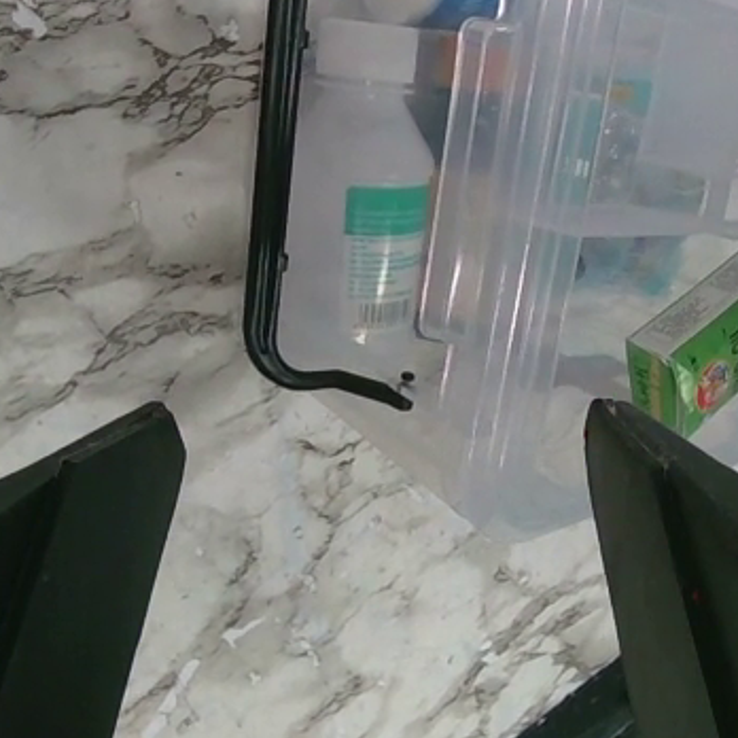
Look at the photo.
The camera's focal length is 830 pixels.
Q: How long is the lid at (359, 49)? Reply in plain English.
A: Measured along its longest side, the lid at (359, 49) is about 2.8 cm.
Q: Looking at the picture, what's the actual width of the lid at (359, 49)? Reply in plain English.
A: The span of the lid at (359, 49) from edge to edge is 1.5 cm.
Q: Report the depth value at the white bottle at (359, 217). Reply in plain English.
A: Along the camera's viewing axis, the white bottle at (359, 217) is 23.5 cm out.
